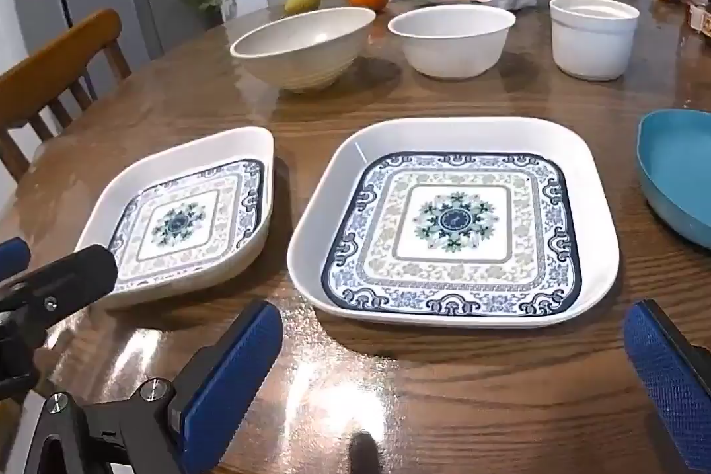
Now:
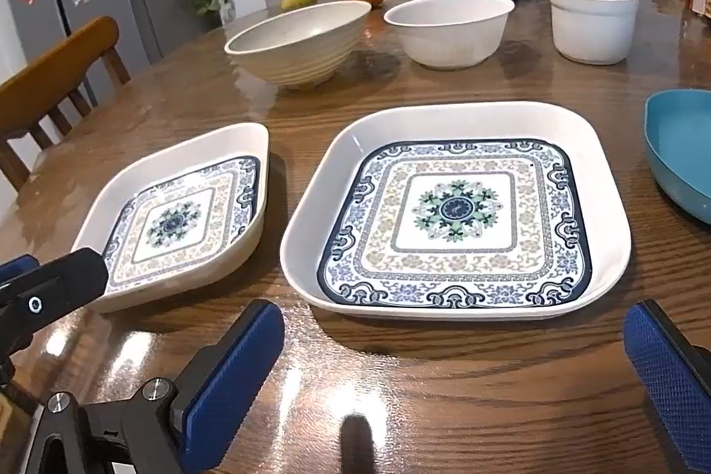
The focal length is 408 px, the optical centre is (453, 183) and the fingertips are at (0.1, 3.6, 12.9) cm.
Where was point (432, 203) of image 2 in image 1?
[432, 213]
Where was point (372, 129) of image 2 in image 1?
[374, 139]
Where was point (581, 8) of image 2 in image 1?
[580, 25]
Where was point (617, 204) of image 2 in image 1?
[607, 221]
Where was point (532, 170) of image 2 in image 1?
[528, 184]
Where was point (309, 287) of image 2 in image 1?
[314, 291]
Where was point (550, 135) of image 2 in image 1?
[546, 150]
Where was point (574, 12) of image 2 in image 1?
[574, 29]
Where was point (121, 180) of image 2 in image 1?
[126, 178]
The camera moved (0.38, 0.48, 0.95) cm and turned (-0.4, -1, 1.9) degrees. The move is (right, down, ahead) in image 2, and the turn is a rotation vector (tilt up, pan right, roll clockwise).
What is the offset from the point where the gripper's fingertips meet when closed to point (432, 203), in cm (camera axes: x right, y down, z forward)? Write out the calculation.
Match in image 1: (432, 213)
Lens distortion: small
Without the rotation = (432, 213) rotated by (0.4, 1, -1.9) degrees = (440, 211)
Disparity in x = 440 − 432 = 8 px, too small to triangulate
Depth by eye ≈ 20.1 cm
Right of the camera = (x − centre x) × depth / focal length = (432 − 453) × 20.1 / 408 = -1.0 cm
Down from the camera = (y − centre y) × depth / focal length = (203 − 183) × 20.1 / 408 = 1.0 cm
Offset = (right, down, depth) − fingertips = (-1.0, 1.0, 20.1) − (0.1, 3.6, 12.9) = (-1.1, -2.6, 7.2) cm
If I closed now, would that point be between the fingertips? no
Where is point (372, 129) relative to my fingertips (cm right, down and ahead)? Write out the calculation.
Match in image 1: (374, 139)
Lens distortion: small
Without the rotation = (374, 139) rotated by (0.4, 1, -1.9) degrees = (380, 139)
Disparity in y = 139 − 129 = 10 px
Pixels from centre = 139 − 183 = -44 px
Depth = (focal length × move down − pixels from centre × move ahead) / disparity = (408 × 0.48 − (-44) × 0.95) / 10 = (195.84 − (-41.8)) / 10 = 237.64 / 10 = 23.8 cm
Right of the camera ≈ -4.9 cm
Down from the camera ≈ -3.2 cm
Offset = (right, down, depth) − fingertips = (-4.9, -3.2, 23.8) − (0.1, 3.6, 12.9) = (-5.0, -6.8, 10.9) cm
If I closed now, would that point be between the fingertips? no
